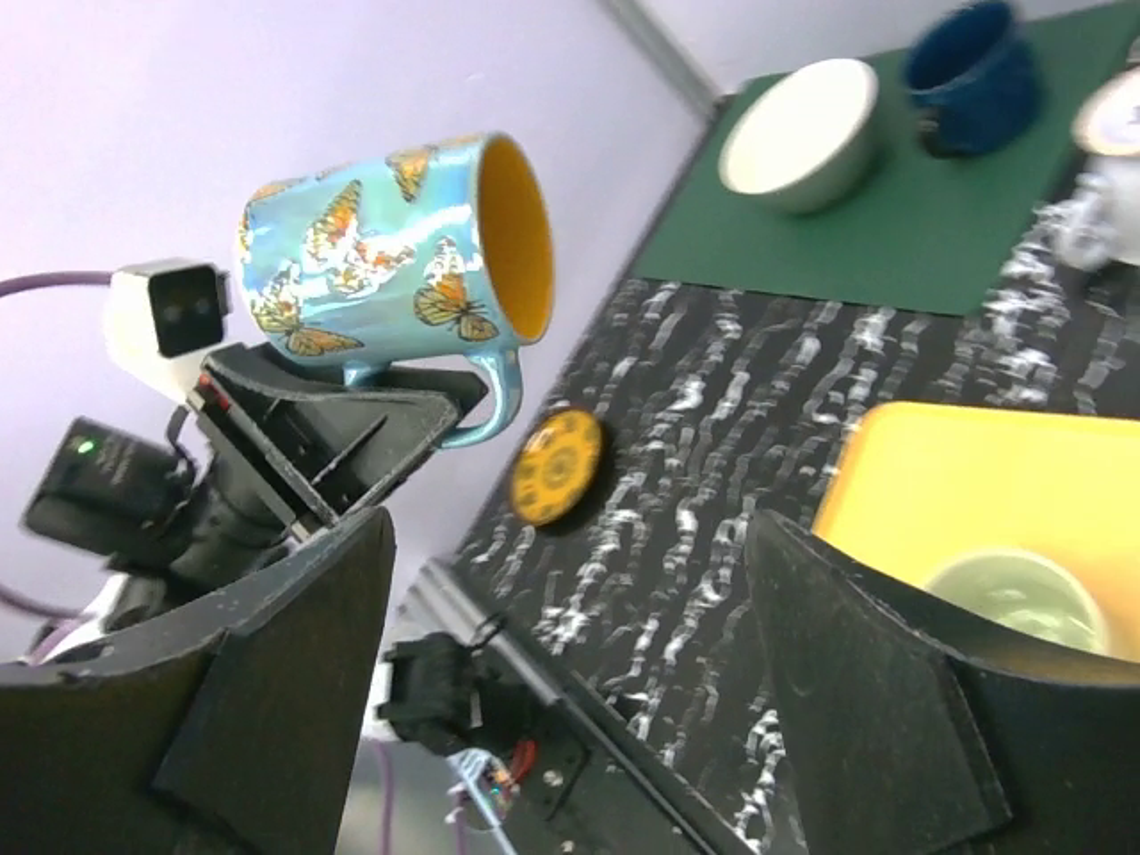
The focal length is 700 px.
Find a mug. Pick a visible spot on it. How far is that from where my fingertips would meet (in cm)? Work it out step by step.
Where the fingertips would meet: at (568, 526), depth ≈ 14.9 cm
Mug: at (414, 253), depth ≈ 24.4 cm
Ahead = object depth − fingertip depth = 24.4 − 14.9 = 9.5 cm
Right of the fingertips ≈ -5.5 cm
Down from the fingertips ≈ -8.3 cm
Total distance = √(ahead² + right² + down²) = √(9.5² + (-5.5)² + (-8.3)²) = 13.8 cm
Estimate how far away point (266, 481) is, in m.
0.316
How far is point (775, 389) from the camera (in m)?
0.632
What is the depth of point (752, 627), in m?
0.539
